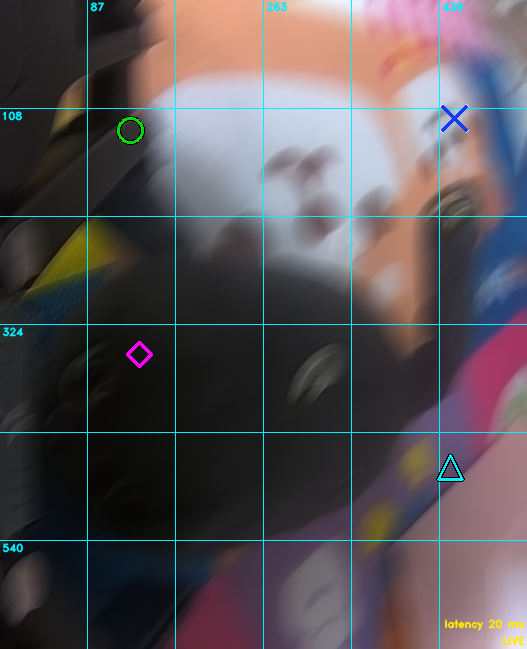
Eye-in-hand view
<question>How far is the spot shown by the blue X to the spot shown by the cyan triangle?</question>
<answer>21.6 centimetres</answer>
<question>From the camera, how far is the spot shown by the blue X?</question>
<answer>33.0 centimetres</answer>
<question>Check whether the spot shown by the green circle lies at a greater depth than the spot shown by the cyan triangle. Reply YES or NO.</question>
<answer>NO</answer>
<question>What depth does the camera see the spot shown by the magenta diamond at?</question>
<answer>9.9 centimetres</answer>
